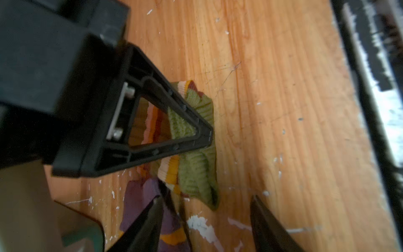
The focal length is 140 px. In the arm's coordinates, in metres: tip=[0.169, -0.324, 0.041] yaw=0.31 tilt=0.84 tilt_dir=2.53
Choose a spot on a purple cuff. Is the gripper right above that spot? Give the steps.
Purple cuff: pixel (141, 196)
Spot straight below the gripper: (219, 194)
Offset right in the picture ≈ -0.081 m
Offset up in the picture ≈ -0.011 m
Picture right, in the arm's axes = (cos(yaw), sin(yaw)) = (cos(0.31), sin(0.31)) = (0.952, 0.305)
Picture up, in the arm's axes = (-sin(yaw), cos(yaw)) = (-0.305, 0.952)
Move = offset right × picture right + offset up × picture up = -0.081 × (0.952, 0.305) + (-0.011) × (-0.305, 0.952) = (-0.074, -0.035) m
Target = tip + move = (0.169, -0.324) + (-0.074, -0.035) = (0.095, -0.359) m
Distance to move = √((-0.074)² + (-0.035)²) = 0.082 m
Lined up (within 0.02 m)? 0.082 ≥ 0.02, so no
